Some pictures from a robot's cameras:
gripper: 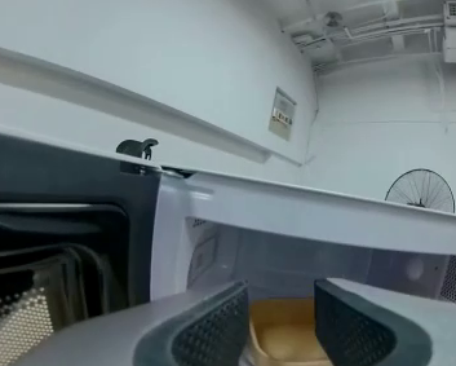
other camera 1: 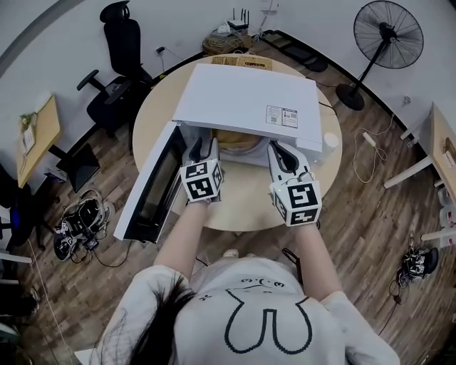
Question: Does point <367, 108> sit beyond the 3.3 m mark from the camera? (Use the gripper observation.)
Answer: no

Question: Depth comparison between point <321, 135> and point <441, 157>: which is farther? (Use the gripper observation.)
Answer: point <321, 135>

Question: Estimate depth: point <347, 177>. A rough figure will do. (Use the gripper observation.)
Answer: ~2.3 m

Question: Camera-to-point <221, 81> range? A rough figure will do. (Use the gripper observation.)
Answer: ~1.7 m

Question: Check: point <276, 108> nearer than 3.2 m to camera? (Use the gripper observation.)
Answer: yes

